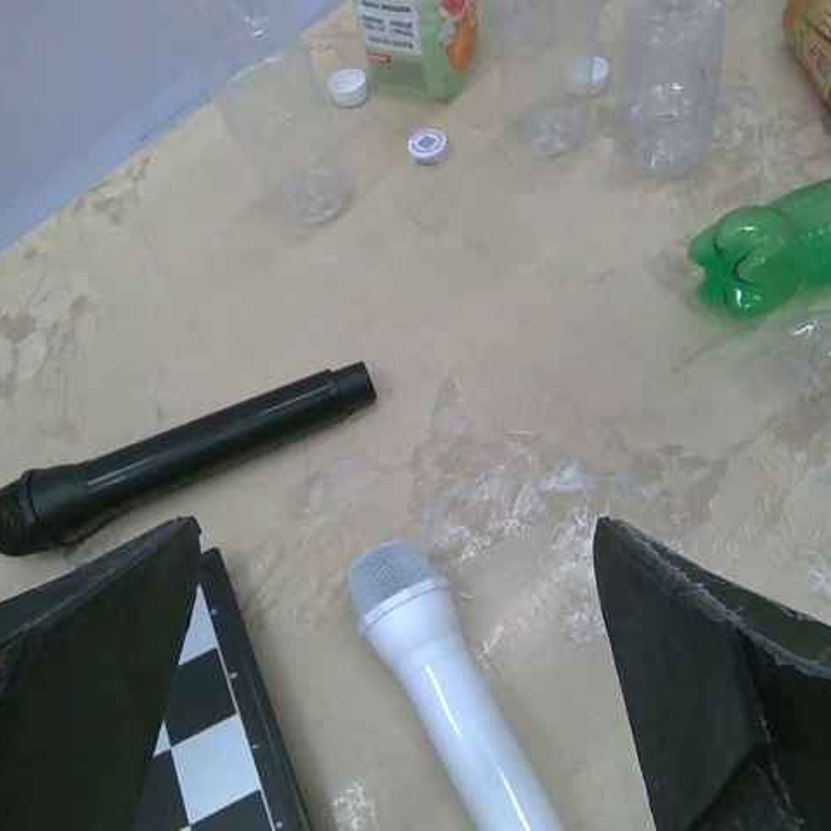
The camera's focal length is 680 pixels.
Since the labelled bottle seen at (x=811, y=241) won't move, the white microphone must go to the right in the image to meet it.
In this shot, the vertical image direction of the white microphone with respect to the labelled bottle is down.
